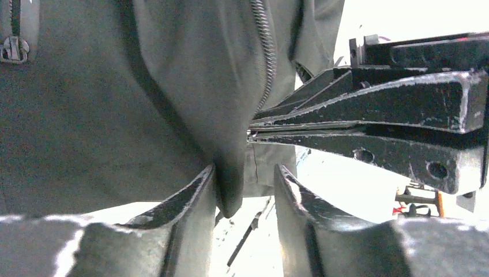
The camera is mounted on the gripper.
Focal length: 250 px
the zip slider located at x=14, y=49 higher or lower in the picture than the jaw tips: higher
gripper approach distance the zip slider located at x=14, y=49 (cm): 3
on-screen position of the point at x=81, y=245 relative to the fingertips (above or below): below
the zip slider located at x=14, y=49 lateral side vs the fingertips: left
